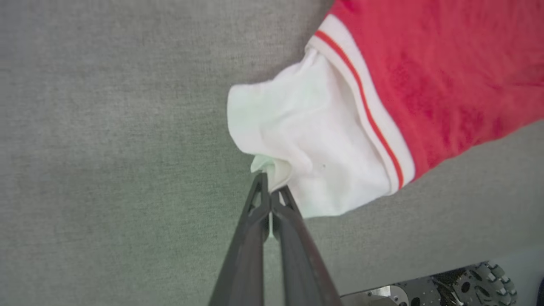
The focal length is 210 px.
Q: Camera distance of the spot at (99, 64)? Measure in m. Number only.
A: 0.118
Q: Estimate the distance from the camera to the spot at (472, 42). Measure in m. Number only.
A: 0.139
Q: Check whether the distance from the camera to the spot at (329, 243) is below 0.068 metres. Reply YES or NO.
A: NO
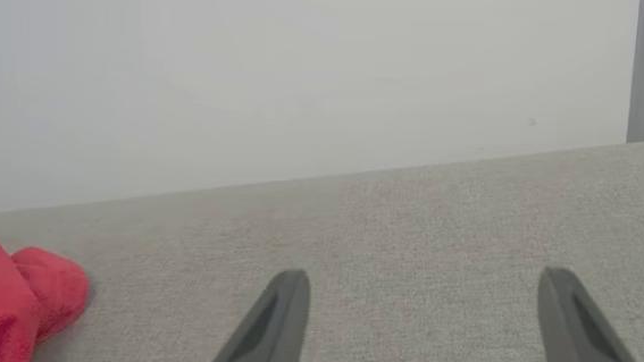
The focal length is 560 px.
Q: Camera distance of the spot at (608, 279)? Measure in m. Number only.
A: 0.265
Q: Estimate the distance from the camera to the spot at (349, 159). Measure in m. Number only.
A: 0.626
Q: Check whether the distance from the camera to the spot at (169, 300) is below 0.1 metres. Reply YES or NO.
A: NO
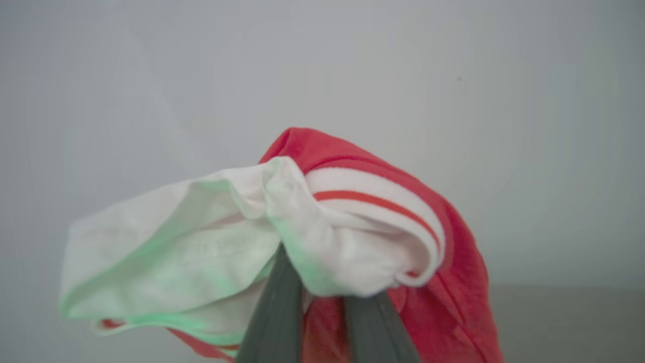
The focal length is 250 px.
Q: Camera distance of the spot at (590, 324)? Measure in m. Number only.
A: 0.332
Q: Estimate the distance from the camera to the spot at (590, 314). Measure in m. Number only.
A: 0.342
